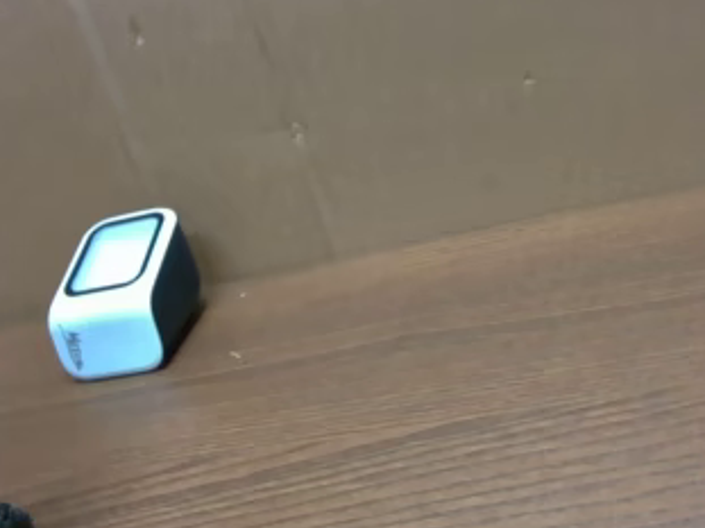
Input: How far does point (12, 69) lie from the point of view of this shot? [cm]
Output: approximately 63.8 centimeters
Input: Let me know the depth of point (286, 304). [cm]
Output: approximately 60.5 centimeters
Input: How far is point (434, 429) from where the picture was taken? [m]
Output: approximately 0.403 meters
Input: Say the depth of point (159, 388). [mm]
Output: approximately 539 millimeters
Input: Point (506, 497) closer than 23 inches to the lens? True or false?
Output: true
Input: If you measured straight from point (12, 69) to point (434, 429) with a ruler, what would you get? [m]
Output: approximately 0.481 meters
